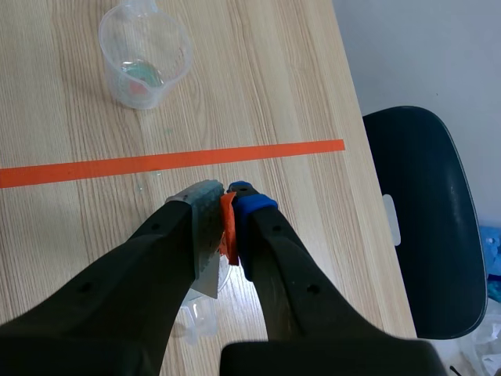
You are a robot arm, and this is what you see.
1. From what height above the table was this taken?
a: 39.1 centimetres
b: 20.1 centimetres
a
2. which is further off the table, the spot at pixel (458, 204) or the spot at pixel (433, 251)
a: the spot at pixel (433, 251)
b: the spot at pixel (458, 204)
b
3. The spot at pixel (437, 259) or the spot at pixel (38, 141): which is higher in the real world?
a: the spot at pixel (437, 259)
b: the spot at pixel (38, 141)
a
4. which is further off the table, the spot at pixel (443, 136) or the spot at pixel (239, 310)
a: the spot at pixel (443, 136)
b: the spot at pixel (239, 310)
a
